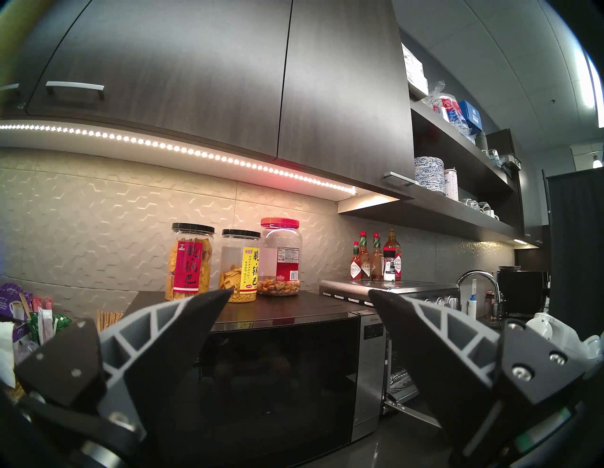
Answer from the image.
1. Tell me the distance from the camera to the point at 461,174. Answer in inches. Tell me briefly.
Roughly 52.6 inches.
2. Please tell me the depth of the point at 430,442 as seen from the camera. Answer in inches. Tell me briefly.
It's about 16.2 inches away.
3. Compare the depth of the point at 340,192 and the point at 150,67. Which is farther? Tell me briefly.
The point at 340,192 is the more distant one.
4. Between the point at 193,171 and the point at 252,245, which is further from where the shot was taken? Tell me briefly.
It would be the point at 193,171.
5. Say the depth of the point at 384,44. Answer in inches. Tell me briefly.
Its depth is about 26.5 inches.
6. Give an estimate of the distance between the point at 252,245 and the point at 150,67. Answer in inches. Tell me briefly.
About 16.3 inches.
